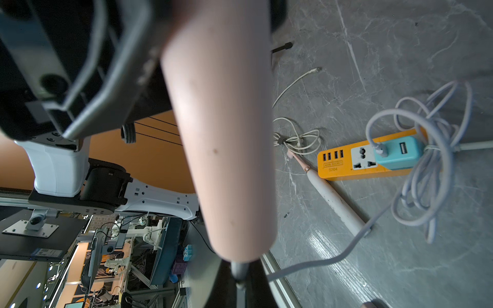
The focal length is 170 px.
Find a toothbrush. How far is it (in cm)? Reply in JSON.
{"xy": [350, 218], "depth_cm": 27.2}
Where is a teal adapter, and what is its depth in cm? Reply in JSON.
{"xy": [404, 148], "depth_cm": 19.6}
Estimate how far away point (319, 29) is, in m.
0.457
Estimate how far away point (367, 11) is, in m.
0.355
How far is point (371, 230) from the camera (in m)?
0.263
